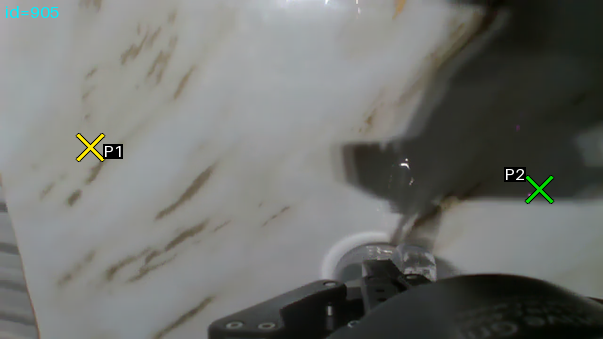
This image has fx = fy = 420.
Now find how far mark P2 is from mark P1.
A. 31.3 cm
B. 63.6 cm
A

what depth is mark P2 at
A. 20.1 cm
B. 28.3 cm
B

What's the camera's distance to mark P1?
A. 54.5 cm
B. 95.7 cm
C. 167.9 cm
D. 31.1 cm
D

